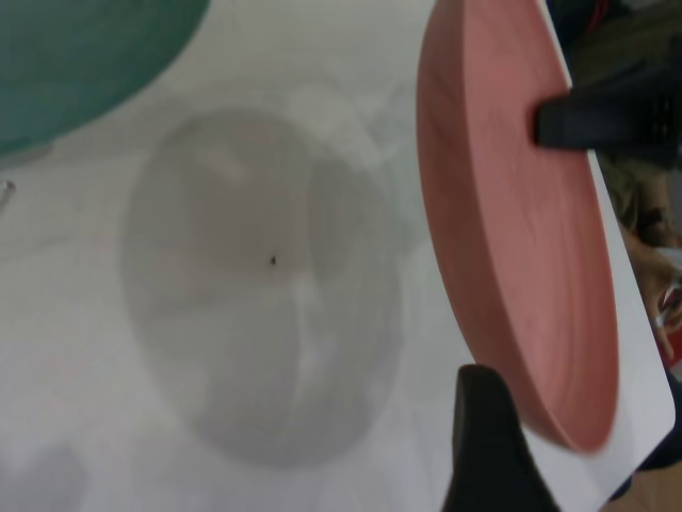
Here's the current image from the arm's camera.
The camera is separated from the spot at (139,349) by 12.2 in.
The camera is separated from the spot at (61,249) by 11.7 in.
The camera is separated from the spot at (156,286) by 12.8 in.
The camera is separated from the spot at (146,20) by 9.3 in.
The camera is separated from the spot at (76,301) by 11.6 in.
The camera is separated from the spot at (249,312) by 14.1 in.
